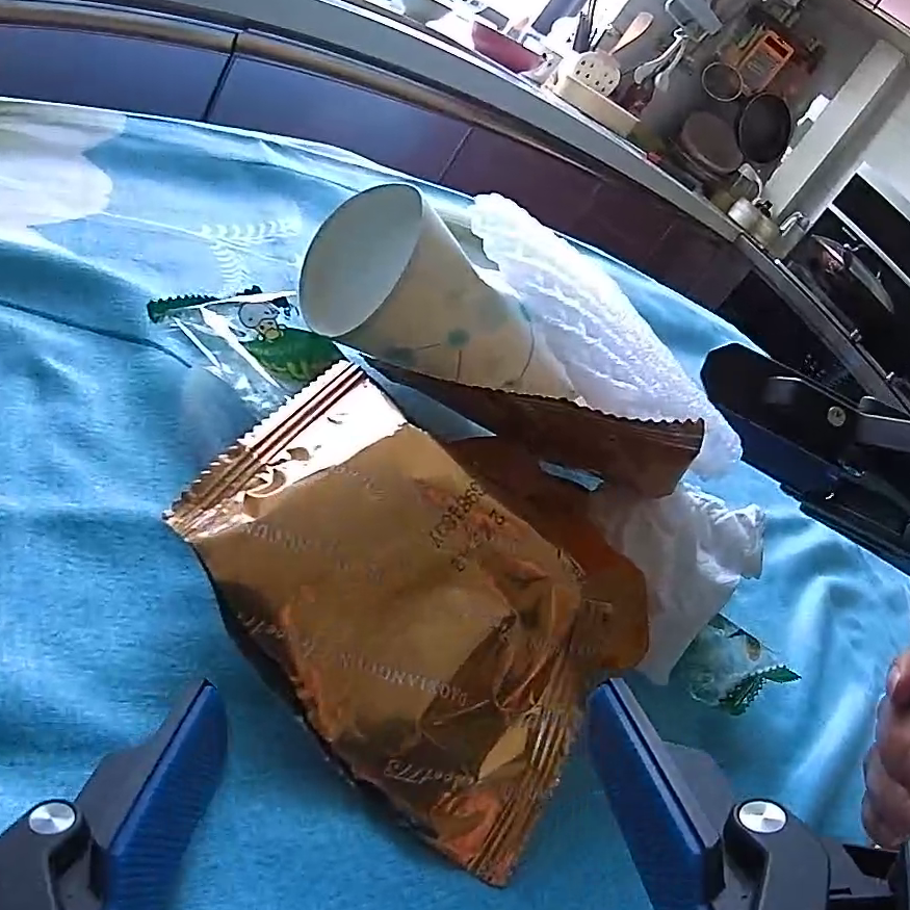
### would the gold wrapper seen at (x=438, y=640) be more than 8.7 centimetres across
no

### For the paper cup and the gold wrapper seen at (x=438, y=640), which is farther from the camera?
paper cup

